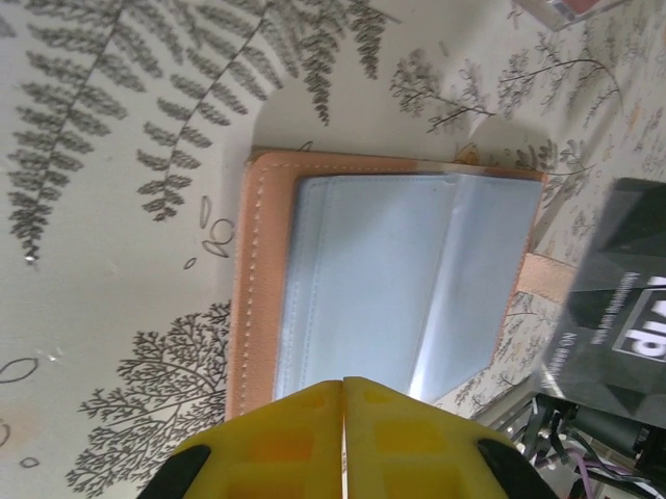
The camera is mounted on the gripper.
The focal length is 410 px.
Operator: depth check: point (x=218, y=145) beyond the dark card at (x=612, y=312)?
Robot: nope
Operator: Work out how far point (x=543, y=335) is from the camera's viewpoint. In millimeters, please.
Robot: about 294 millimeters
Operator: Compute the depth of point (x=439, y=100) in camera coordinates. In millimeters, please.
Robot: about 128 millimeters
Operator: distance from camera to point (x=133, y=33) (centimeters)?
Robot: about 6.8 centimeters
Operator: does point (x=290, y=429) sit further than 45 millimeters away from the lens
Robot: yep
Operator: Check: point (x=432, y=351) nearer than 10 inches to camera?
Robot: yep
